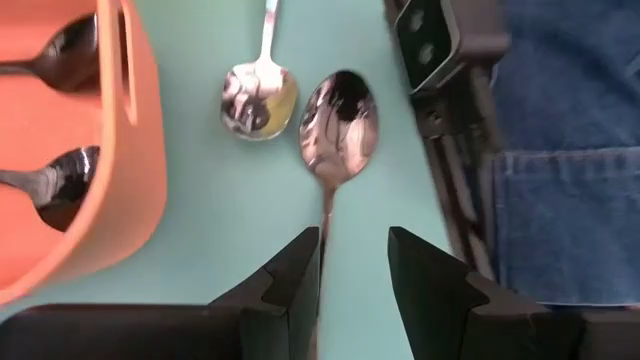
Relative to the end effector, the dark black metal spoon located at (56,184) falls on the left.
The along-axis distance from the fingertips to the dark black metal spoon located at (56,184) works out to 3.8 cm.
